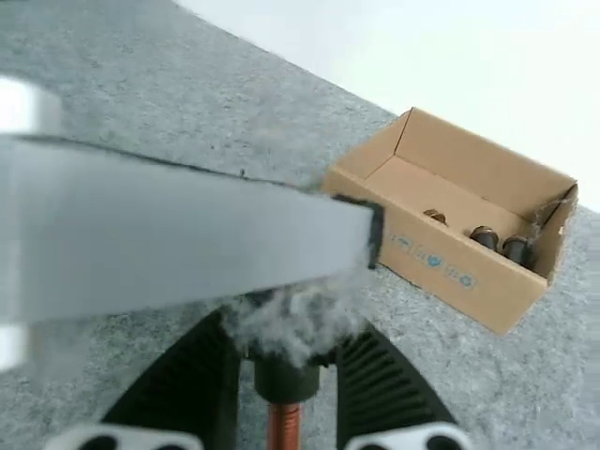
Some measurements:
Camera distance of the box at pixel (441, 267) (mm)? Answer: ~267 millimeters.
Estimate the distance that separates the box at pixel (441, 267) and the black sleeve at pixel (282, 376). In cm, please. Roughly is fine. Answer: ~18 centimeters.
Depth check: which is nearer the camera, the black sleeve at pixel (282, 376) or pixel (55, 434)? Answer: The black sleeve at pixel (282, 376).
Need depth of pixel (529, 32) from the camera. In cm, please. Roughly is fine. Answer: ~38 centimeters.
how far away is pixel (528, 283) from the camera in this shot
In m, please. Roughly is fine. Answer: ~0.24 meters.
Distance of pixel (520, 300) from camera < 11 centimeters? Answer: No.
